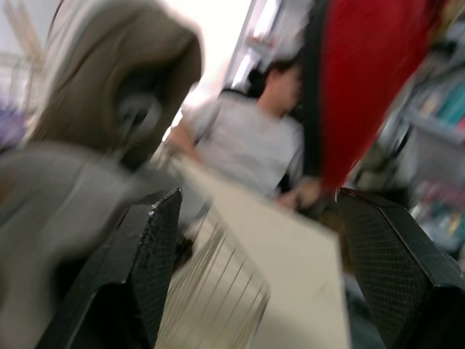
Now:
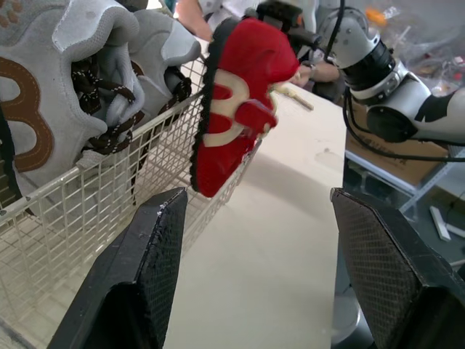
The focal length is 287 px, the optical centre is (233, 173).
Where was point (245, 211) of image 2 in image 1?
out of view
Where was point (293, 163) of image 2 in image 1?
[291, 303]
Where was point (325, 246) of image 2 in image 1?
out of view
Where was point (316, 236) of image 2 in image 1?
out of view
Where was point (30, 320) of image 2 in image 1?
out of view
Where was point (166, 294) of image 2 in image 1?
on the gripper
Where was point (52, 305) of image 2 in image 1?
out of view
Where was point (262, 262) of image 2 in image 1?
out of view
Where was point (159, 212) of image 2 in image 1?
on the gripper
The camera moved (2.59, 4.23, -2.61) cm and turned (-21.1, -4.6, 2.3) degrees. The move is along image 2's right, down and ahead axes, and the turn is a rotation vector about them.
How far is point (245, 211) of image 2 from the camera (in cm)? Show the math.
Match in image 1: out of view, so can't triangulate
Depth ≈ 37.4 cm
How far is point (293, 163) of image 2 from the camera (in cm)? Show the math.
Match in image 1: (291, 303)
Lens distortion: small
Corrected for the turn = (291, 303) rotated by (21.1, 4.6, -2.3) degrees = (312, 188)
Shift in y = 188 - 163 = 25 px
Pixels from centre = 188 - 173 = 15 px
Depth = (focal length * move down - pixels from centre * move ahead) / shift = (287 * 4.23 - 15 * (-2.61)) / 25 = (1214.01 - (-39.15)) / 25 = 1253.16 / 25 = 50.1 cm
